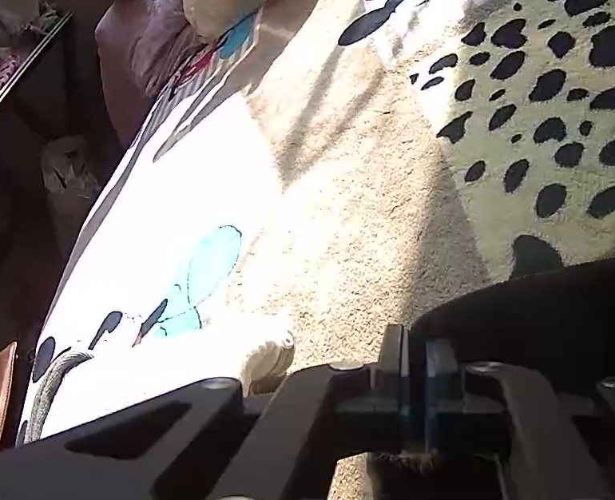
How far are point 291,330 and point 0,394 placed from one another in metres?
0.865

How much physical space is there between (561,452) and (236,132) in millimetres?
571

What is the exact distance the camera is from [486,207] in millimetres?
304

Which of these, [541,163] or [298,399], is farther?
[541,163]

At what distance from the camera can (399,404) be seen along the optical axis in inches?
3.97

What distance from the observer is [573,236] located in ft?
0.830

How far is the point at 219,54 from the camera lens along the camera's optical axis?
2.773 ft

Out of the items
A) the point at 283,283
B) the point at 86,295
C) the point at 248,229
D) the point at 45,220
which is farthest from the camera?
the point at 45,220

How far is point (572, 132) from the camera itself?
0.290 meters

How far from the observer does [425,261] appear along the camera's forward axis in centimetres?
31.2

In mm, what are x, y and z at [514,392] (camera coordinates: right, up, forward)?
(33, -23, 90)

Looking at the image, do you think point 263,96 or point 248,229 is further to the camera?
point 263,96

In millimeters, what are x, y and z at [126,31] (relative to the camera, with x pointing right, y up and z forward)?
(-386, 435, 1129)

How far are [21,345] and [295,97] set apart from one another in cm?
85.4

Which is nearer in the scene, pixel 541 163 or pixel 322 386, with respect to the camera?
pixel 322 386

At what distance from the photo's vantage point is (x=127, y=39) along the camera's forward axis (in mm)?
1122

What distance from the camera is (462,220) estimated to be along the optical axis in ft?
1.017

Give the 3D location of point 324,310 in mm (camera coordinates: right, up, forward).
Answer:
(10, -35, 344)

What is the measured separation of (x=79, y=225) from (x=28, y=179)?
0.575 meters

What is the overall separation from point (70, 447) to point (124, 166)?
0.837m

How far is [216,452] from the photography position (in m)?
0.083

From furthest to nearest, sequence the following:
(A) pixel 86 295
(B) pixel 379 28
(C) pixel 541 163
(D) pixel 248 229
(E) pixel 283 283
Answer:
1. (A) pixel 86 295
2. (B) pixel 379 28
3. (D) pixel 248 229
4. (E) pixel 283 283
5. (C) pixel 541 163

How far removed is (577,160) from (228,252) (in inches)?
10.85
